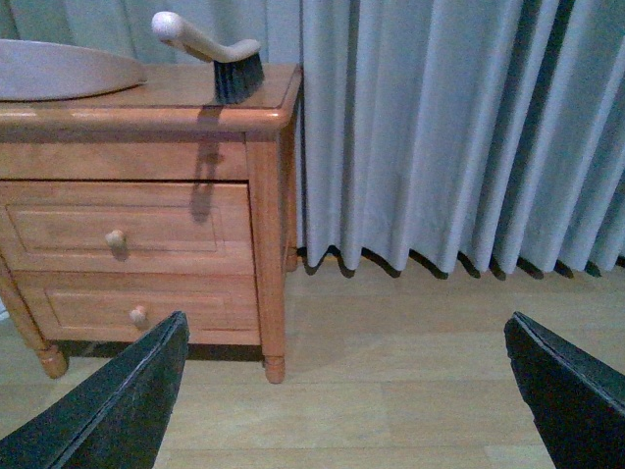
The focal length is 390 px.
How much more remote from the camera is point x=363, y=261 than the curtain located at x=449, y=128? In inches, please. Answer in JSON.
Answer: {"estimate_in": 10.1}
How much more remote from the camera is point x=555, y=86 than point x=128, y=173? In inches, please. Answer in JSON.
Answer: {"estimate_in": 9.4}
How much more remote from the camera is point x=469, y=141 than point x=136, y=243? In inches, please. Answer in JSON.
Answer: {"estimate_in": 9.7}
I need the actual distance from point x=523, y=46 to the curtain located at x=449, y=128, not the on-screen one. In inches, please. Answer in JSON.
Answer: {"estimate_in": 7.4}
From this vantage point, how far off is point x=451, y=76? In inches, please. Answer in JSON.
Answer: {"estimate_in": 30.4}
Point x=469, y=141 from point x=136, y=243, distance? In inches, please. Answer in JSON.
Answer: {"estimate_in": 25.6}
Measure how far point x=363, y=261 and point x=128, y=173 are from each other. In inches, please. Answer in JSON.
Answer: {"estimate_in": 27.6}
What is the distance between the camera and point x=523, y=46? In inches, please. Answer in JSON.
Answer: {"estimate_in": 28.2}
